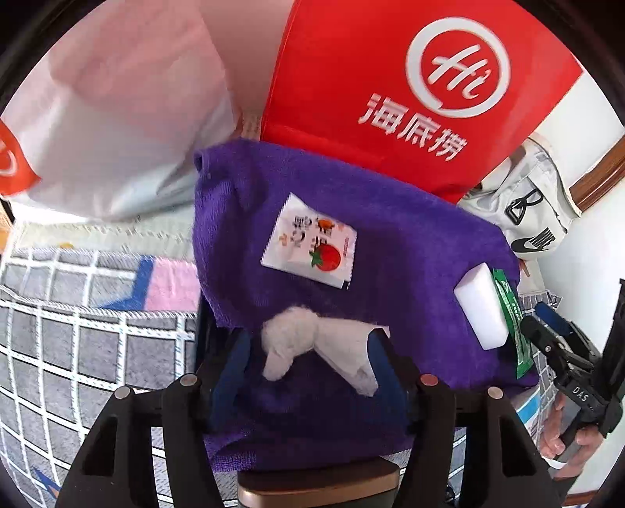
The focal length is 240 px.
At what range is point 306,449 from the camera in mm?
102

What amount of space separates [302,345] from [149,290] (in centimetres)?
10.5

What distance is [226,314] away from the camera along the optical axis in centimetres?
11.8

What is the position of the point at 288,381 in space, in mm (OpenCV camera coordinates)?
(-12, 66, 135)

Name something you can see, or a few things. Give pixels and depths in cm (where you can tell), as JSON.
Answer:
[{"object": "tomato-print sachet", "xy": [312, 244], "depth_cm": 17.1}, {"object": "red paper bag", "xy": [410, 90], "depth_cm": 11.7}, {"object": "purple towel", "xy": [410, 250], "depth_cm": 21.1}, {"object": "sponge", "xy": [480, 308], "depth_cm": 19.2}, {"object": "white plastic bag", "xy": [116, 117]}, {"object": "white tissue wad", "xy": [293, 340], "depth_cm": 13.1}]

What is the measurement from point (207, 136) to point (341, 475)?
21.4 centimetres

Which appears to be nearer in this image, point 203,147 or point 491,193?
point 203,147

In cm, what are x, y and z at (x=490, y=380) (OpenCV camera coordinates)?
(19.9, 11.9, 18.7)

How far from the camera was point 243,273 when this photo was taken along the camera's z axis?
0.150m

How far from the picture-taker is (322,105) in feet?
0.455

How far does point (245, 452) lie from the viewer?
88 millimetres

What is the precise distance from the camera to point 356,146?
171 millimetres

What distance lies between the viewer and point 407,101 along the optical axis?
0.126m

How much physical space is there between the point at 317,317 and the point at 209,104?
152 millimetres

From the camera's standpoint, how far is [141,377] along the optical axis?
0.111 m

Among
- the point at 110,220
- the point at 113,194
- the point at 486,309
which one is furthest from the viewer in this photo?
the point at 486,309

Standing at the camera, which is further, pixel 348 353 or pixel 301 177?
pixel 301 177

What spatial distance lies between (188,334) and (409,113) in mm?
213
